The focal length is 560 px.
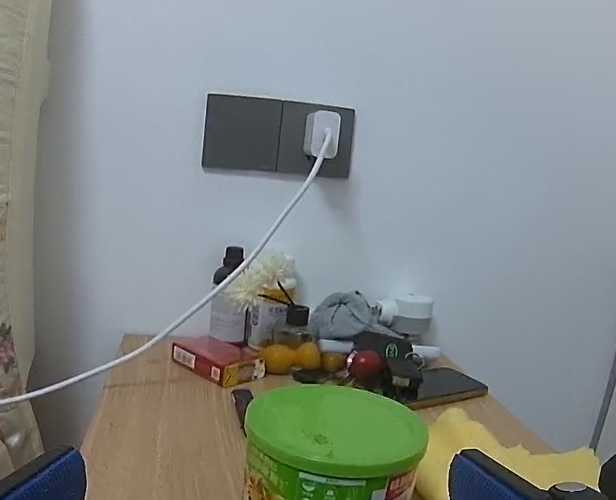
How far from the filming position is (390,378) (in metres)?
0.549

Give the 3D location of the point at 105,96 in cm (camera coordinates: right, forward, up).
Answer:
(-22.8, 60.4, 18.2)

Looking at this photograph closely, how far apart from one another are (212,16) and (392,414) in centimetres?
49.6

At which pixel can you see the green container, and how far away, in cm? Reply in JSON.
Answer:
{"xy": [336, 483], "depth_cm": 25.8}

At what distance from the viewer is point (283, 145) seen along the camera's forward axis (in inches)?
25.47

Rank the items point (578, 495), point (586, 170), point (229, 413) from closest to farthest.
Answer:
point (578, 495)
point (229, 413)
point (586, 170)

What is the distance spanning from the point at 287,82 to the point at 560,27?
39.5cm

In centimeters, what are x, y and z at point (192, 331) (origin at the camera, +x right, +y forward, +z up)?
(-13.7, 65.9, -9.6)

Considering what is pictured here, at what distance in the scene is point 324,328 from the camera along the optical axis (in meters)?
0.624

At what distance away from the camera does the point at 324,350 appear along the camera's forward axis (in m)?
0.616

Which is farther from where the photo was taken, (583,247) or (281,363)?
(583,247)

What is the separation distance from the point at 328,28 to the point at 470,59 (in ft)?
0.610

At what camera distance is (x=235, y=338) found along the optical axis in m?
0.636

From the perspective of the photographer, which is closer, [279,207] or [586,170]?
[279,207]

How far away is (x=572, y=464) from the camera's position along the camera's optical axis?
1.288 ft

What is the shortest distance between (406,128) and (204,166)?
0.808ft

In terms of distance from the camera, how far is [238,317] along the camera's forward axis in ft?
2.088

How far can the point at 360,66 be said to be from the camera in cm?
65.3
